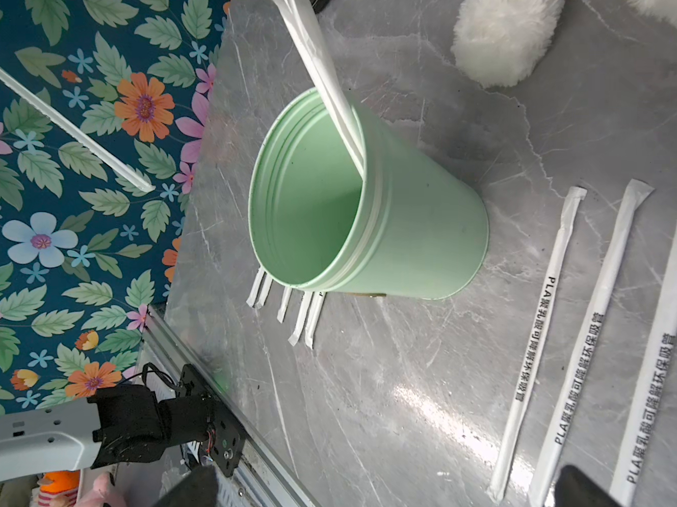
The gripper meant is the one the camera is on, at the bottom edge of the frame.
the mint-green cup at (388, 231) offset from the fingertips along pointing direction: 0.116m
